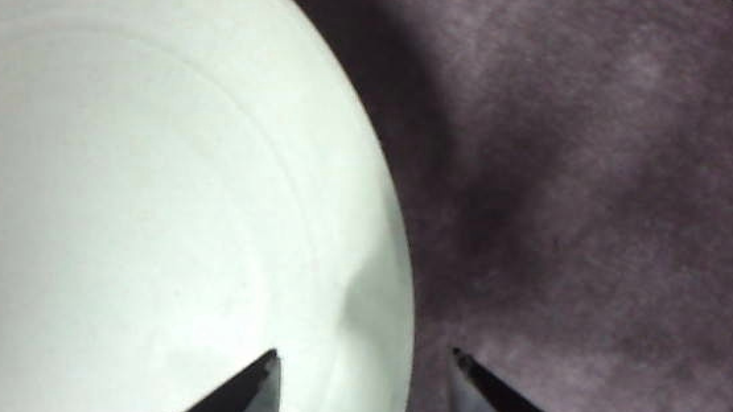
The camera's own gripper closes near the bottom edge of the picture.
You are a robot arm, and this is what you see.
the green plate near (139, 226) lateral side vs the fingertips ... left
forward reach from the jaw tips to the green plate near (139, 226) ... 5 cm
